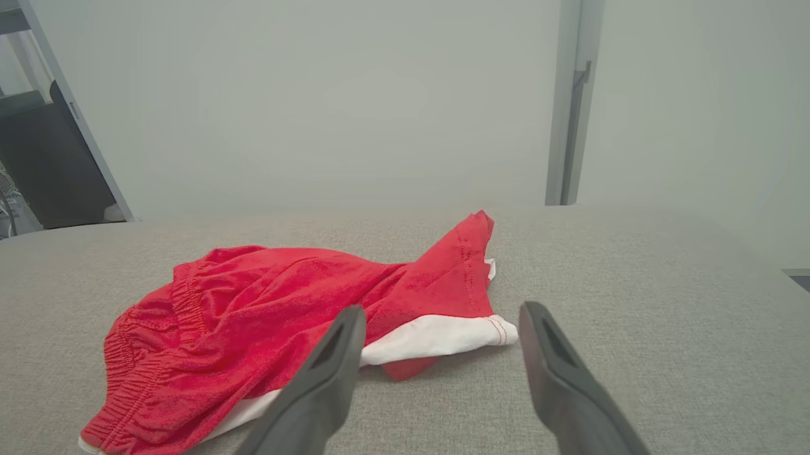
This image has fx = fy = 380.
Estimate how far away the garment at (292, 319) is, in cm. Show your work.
True span: about 27.0 cm
Edge pixels: (107, 383), (484, 255)
Apparent span = sqrt((484 - 107)^2 + (383 - 255)^2) = 398 px
Distance = focal length * true span / apparent span = 380 * 27.0 / 398 = 25.8 cm
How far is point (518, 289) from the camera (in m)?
0.328
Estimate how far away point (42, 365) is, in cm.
28.6
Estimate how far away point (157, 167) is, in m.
0.837
